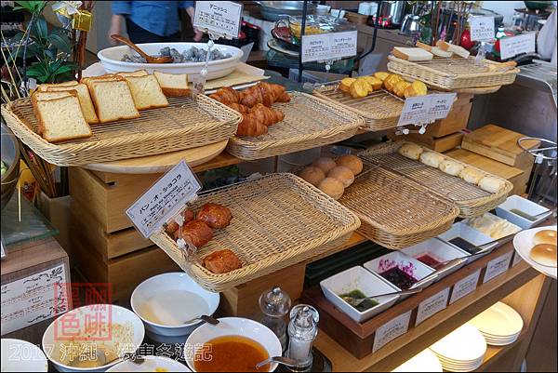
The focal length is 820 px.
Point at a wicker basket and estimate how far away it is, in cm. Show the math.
Pixel: (268, 228)
Opposite edges: (169, 256), (350, 211)
Size in the image = sqrt((350 - 169)^2 + (256 - 211)^2) = 187 px
Actual size ≈ 39.7 cm
Distance = focal length * actual size / size in the image = 820 * 39.7 / 187 = 174.1 cm
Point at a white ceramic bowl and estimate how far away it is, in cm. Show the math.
Pixel: (154, 48)
Opposite edges: (97, 56), (238, 61)
Size in the image = sqrt((238 - 97)^2 + (61 - 56)^2) = 141 px
Actual size ≈ 34.8 cm
Distance = focal length * actual size / size in the image = 820 * 34.8 / 141 = 202.4 cm
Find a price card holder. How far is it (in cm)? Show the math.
Pixel: (164, 199)
Opposite edges: (136, 227), (192, 172)
Size in the image = sqrt((192 - 136)^2 + (227 - 172)^2) = 78 px
Actual size ≈ 14.8 cm
Distance = focal length * actual size / size in the image = 820 * 14.8 / 78 = 155.6 cm
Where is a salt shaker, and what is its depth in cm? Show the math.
Pixel: (302, 334)
Opposite edges: (299, 369), (304, 304)
Size in the image = sqrt((304 - 299)^2 + (369 - 304)^2) = 65 px
Actual size ≈ 13.1 cm
Distance = focal length * actual size / size in the image = 820 * 13.1 / 65 = 165.3 cm
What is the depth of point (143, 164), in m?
1.592
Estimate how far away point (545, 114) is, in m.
2.593
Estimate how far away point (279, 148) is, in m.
1.766
